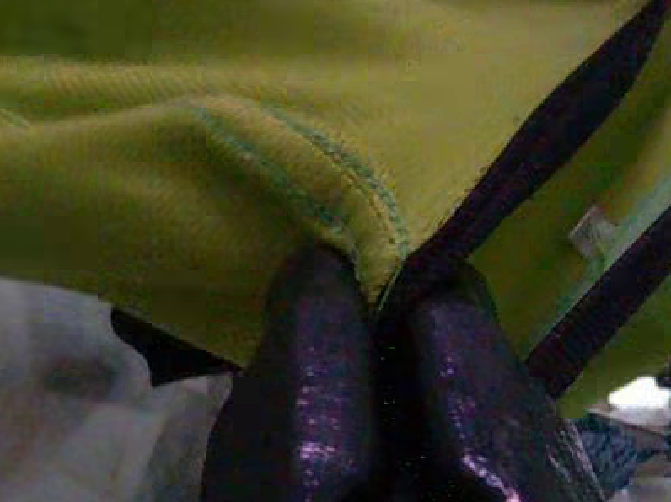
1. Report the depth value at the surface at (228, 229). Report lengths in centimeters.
About 9.4 centimeters.
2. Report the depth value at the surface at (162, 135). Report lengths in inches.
About 3.8 inches.
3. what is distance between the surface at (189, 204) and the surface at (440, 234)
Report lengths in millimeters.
About 37 millimeters.
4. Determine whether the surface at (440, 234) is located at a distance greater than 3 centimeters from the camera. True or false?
True.
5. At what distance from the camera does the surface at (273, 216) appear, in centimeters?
About 9.1 centimeters.
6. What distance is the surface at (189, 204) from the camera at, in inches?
About 3.7 inches.
